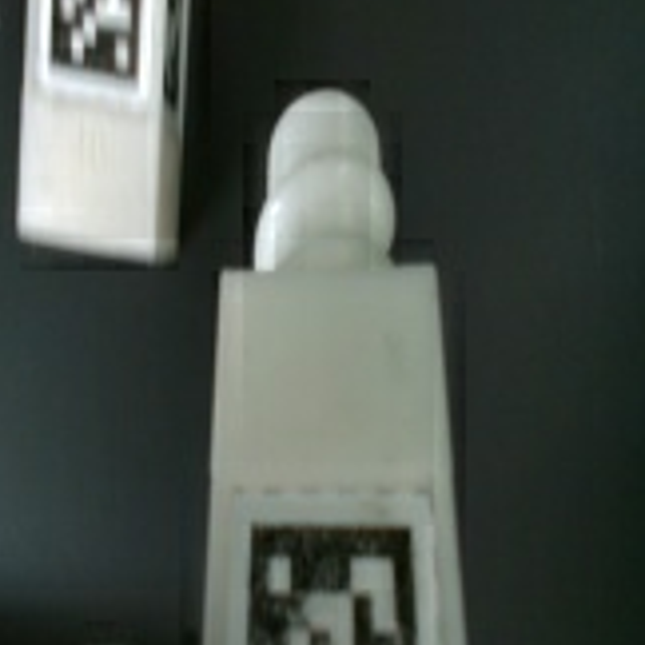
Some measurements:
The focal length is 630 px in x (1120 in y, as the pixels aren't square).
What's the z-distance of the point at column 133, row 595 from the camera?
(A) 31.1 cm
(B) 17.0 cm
(B)
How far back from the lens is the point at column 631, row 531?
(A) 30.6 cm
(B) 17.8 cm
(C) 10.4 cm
(B)
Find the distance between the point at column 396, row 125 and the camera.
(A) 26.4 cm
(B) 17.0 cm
(B)
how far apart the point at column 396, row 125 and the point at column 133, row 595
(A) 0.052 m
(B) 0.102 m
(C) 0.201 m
(B)
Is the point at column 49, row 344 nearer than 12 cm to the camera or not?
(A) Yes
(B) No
(B)
